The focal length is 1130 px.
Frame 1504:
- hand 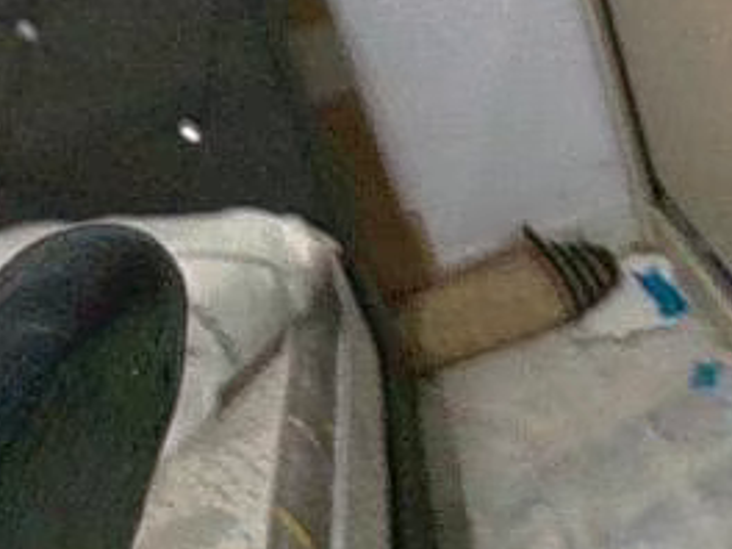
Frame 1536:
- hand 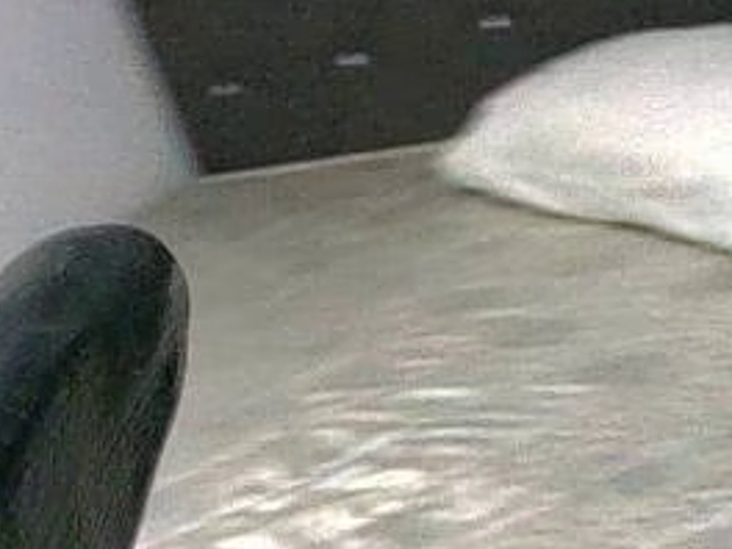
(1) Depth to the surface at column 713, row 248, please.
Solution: 102.0 centimetres
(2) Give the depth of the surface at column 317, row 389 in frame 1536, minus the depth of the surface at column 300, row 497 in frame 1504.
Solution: 14.7 centimetres
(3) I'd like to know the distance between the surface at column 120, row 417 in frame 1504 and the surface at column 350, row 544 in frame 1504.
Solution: 83.7 centimetres
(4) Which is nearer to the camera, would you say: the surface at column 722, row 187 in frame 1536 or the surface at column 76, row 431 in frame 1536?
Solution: The surface at column 76, row 431 in frame 1536
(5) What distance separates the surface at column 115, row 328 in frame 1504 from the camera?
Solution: 8.7 centimetres
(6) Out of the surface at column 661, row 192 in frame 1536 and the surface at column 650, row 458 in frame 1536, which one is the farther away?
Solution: The surface at column 661, row 192 in frame 1536
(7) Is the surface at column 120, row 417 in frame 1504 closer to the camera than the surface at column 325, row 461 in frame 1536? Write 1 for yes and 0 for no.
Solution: 1
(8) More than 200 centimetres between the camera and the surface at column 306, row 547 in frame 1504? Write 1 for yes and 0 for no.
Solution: 0
